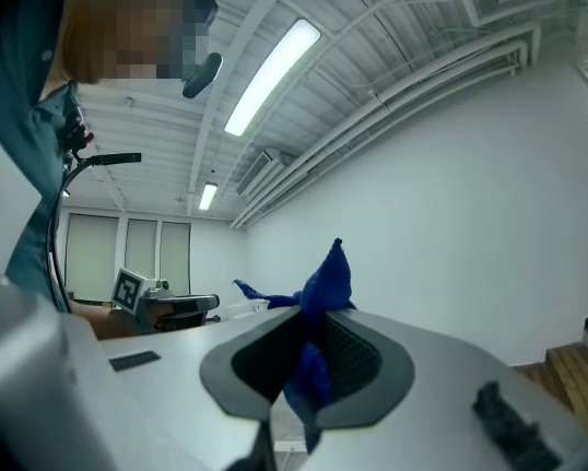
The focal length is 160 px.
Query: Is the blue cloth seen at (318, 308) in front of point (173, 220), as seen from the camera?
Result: Yes
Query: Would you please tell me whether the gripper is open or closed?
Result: Closed on the blue fabric
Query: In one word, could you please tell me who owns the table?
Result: Unknown
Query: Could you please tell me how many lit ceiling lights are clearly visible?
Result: There are two lit ceiling lights clearly visible.
